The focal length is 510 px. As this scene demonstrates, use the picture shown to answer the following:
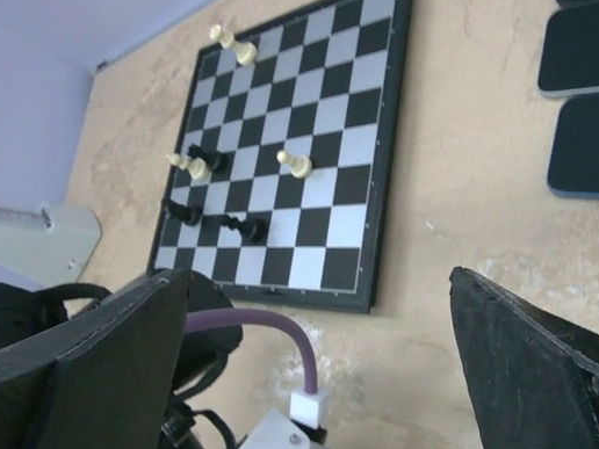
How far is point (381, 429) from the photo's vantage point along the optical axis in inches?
14.45

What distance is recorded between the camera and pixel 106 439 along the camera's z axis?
3.81 inches

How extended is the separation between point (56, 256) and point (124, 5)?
0.403 metres

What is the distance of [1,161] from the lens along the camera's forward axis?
0.855m

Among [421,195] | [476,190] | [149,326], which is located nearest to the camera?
[149,326]

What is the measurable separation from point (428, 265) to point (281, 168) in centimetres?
17.8

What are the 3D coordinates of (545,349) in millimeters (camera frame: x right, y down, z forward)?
(42, 22, 85)

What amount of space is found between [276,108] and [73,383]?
0.455 metres

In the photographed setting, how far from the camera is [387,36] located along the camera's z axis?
44.1cm

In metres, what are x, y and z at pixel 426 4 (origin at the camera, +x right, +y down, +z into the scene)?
(0.115, -0.200, 0.448)

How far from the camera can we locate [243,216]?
1.656ft

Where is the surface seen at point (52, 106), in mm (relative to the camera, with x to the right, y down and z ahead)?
(-450, -217, 931)

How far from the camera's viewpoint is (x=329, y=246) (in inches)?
16.50

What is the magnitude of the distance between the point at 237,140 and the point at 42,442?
486mm

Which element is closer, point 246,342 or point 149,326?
point 149,326

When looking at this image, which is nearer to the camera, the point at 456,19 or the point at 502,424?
the point at 502,424

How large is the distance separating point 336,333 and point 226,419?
0.146m

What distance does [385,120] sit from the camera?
16.38 inches

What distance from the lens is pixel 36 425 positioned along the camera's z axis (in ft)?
0.242

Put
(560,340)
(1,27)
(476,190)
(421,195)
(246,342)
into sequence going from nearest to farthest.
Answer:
(560,340), (476,190), (421,195), (246,342), (1,27)

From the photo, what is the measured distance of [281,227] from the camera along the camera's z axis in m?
0.462

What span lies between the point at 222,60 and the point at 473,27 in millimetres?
315
